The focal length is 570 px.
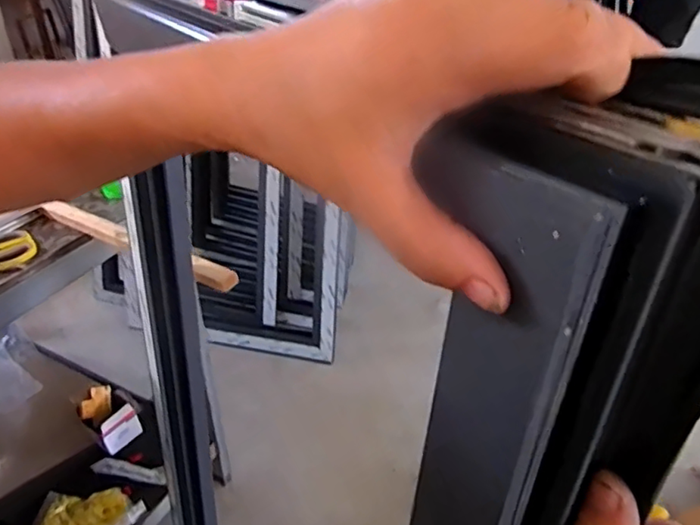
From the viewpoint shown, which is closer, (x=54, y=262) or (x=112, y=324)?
(x=54, y=262)

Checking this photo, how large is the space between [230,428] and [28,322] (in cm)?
83.6

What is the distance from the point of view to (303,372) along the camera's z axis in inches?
69.43

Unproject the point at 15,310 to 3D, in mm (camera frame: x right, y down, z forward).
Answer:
(-454, 65, 756)

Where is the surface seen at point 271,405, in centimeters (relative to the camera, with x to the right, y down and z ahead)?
(-23.7, 42.8, 171.1)

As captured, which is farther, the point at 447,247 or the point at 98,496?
the point at 98,496

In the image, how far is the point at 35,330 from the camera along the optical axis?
192.9cm

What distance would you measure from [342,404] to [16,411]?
86.3 cm

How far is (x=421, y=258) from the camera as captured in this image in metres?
0.184

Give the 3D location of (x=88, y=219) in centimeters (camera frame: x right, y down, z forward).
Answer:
(-39.6, -6.6, 84.6)

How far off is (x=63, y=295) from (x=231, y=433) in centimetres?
83.1

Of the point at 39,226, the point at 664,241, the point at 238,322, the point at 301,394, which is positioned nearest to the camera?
the point at 664,241

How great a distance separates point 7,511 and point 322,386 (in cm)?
84.0

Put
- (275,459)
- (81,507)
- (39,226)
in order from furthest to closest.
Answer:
(275,459) > (81,507) > (39,226)

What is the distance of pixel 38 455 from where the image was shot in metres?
1.298

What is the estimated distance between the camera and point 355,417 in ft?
5.055

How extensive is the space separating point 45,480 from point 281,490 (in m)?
0.543

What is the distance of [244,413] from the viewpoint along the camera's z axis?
171.6 cm

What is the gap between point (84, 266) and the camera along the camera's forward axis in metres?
0.830

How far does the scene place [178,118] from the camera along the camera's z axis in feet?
0.706

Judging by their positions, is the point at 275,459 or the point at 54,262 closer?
the point at 54,262

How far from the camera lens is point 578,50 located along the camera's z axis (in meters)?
0.157
